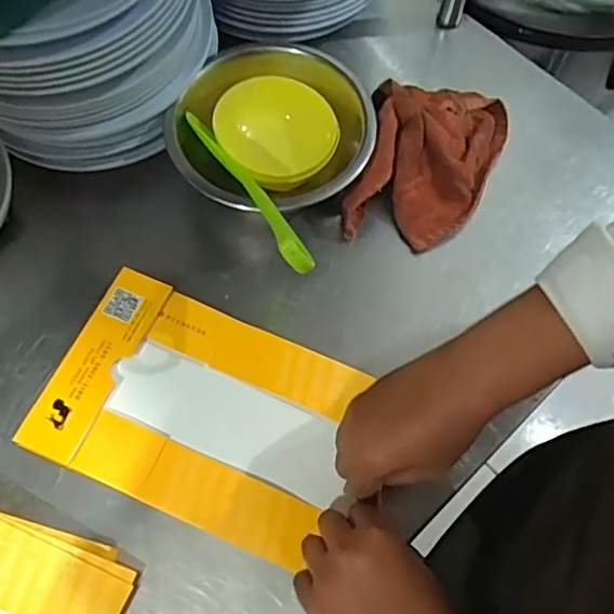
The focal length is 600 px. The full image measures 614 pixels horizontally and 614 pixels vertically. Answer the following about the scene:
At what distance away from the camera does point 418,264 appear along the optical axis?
531 millimetres

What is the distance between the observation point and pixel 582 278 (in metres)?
0.35

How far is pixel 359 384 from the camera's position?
18.32 inches

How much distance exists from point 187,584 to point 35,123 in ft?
1.18

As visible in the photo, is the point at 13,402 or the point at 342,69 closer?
the point at 13,402

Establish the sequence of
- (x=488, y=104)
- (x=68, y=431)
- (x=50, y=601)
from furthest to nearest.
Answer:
(x=488, y=104) > (x=68, y=431) > (x=50, y=601)

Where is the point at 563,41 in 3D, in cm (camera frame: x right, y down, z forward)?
(27.4, -28.3, 64.2)

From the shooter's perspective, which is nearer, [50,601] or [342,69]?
[50,601]

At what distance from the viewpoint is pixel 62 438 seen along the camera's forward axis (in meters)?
0.43

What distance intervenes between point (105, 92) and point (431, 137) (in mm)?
271

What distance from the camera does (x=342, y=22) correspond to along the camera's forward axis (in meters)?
0.60

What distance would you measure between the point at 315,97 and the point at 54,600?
0.44 meters

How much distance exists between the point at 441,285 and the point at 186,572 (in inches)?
12.04

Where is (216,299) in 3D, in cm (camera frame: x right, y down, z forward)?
(-7.5, -0.6, 50.2)

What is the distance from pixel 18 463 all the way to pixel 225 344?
0.577 ft

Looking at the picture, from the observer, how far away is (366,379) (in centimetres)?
46.8

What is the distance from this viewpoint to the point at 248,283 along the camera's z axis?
0.51 metres

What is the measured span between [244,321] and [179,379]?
7.0 centimetres

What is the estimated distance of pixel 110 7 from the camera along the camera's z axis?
409 millimetres

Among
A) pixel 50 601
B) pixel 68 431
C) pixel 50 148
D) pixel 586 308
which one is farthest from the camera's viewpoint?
pixel 50 148

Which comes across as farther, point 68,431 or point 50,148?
point 50,148

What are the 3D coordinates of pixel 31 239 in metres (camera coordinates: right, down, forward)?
(-0.250, -0.061, 0.546)

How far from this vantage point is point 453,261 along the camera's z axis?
0.53 metres
